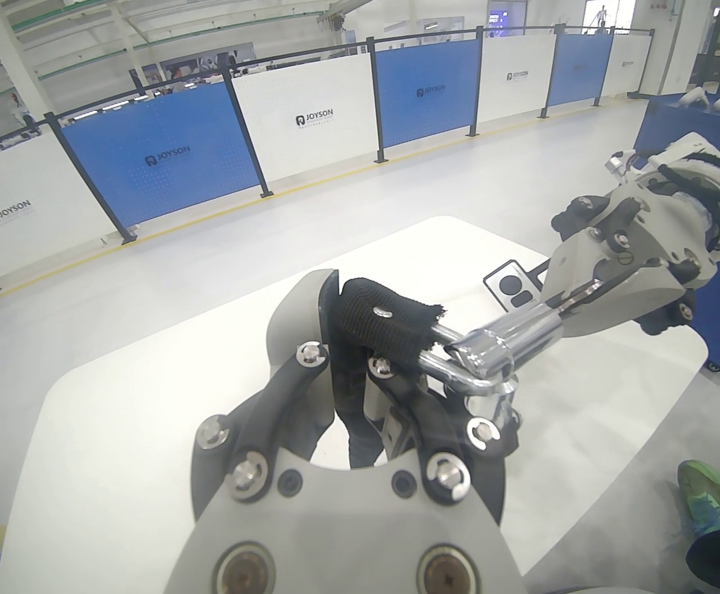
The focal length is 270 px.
From the lens, the spot at x=153, y=70 is about 296.4cm away.
Depth comparison of the chrome padlock at x=505, y=343 and the spot at x=349, y=272: the farther is the spot at x=349, y=272.
In camera coordinates, the key at x=588, y=291 has a depth of 11.1cm.
The segment joining the chrome padlock at x=505, y=343 and the spot at x=269, y=159 has a length of 335.9cm.
The distance separating the spot at x=153, y=70 and the key at x=588, y=291 is roughly 463.3cm.
